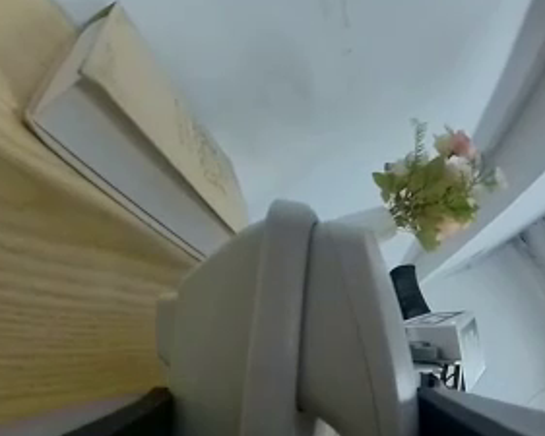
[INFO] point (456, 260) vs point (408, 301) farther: Point (456, 260)
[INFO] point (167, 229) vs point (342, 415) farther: Point (167, 229)
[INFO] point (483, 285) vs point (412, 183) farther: Point (483, 285)
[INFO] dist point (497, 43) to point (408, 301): 38.4 in
